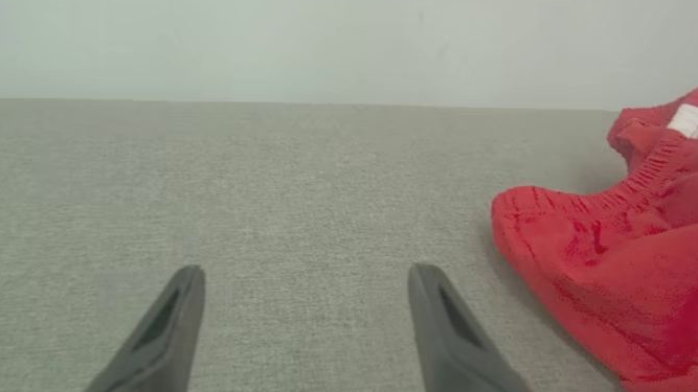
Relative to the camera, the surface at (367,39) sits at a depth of 57 centimeters.
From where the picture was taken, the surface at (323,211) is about 28 centimeters away.
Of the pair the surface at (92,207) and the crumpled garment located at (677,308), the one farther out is the surface at (92,207).
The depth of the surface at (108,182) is 28 centimeters.
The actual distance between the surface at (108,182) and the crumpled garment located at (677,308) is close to 28 centimeters.
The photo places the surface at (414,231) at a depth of 27 centimeters.
